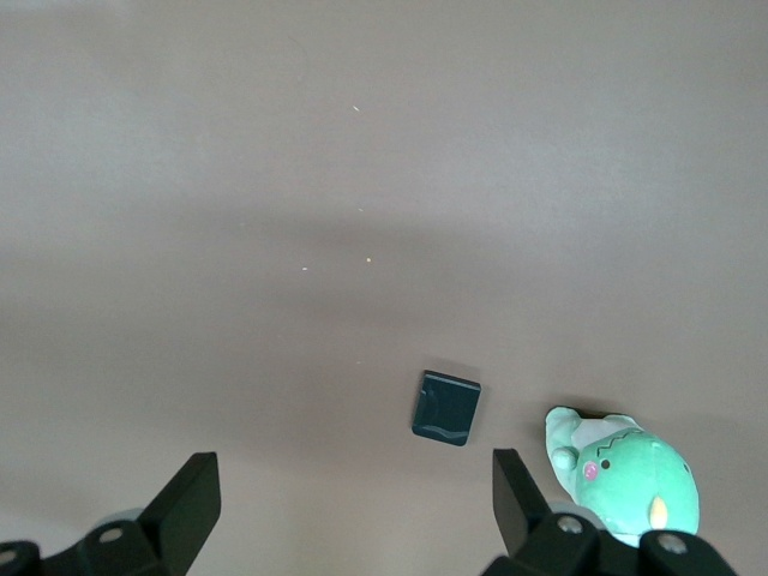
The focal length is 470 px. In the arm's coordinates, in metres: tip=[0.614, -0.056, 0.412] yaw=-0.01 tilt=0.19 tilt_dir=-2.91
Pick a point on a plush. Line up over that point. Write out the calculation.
Plush: pixel (617, 468)
Going straight down, the gripper lands at: (437, 284)
Offset right in the picture ≈ 0.171 m
Offset up in the picture ≈ -0.138 m
Picture right, in the arm's axes = (cos(yaw), sin(yaw)) = (cos(-0.01), sin(-0.01)) = (1.000, -0.010)
Picture up, in the arm's axes = (-sin(yaw), cos(yaw)) = (0.010, 1.000)
Move = offset right × picture right + offset up × picture up = 0.171 × (1.000, -0.010) + (-0.138) × (0.010, 1.000) = (0.170, -0.140) m
Target = tip + move = (0.614, -0.056) + (0.170, -0.140) = (0.784, -0.196) m
Distance to move = √(0.170² + (-0.140)²) = 0.220 m
Lined up to begin with (within 0.02 m)? 0.220 ≥ 0.02, so no
